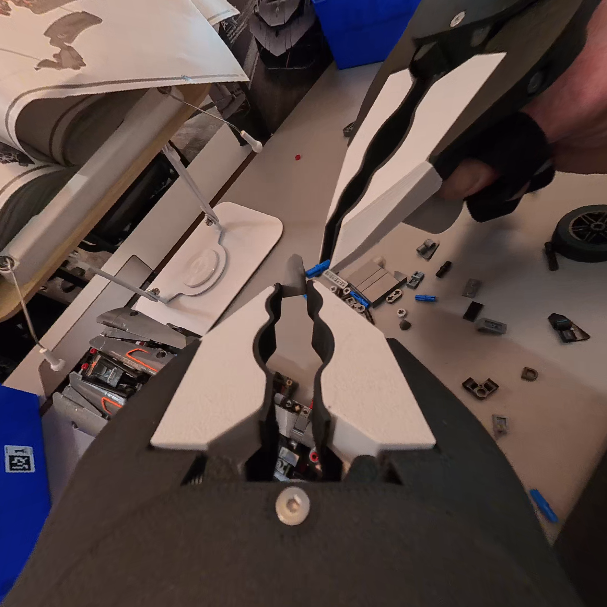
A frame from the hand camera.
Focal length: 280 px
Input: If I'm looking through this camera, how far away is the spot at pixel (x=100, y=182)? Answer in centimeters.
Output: ~22.6 cm.
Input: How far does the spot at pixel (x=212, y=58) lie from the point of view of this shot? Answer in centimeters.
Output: ~25.3 cm.
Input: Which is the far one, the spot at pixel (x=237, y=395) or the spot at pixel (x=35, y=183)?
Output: The spot at pixel (x=35, y=183).
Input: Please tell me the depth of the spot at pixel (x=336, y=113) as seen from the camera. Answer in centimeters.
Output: ~43.5 cm.
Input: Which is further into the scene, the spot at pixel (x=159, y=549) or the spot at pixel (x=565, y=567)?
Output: The spot at pixel (x=565, y=567).
